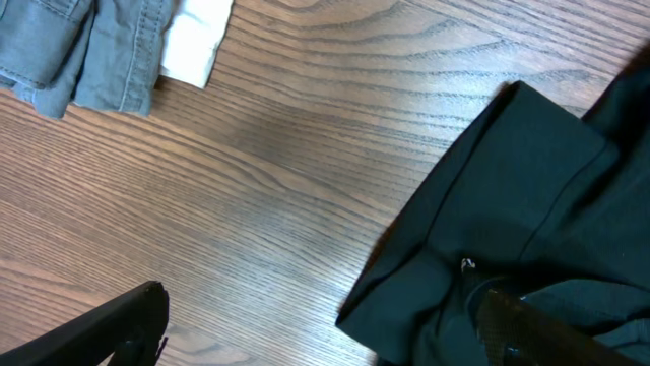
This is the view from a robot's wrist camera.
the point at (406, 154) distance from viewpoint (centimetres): 21.4
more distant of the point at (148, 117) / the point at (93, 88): point at (148, 117)
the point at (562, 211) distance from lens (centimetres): 20.4
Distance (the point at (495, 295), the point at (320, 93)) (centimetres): 15.9
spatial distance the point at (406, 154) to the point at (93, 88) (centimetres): 18.6
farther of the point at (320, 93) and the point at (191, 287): point at (191, 287)
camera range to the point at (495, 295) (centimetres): 8.9
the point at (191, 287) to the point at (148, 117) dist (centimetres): 13.3
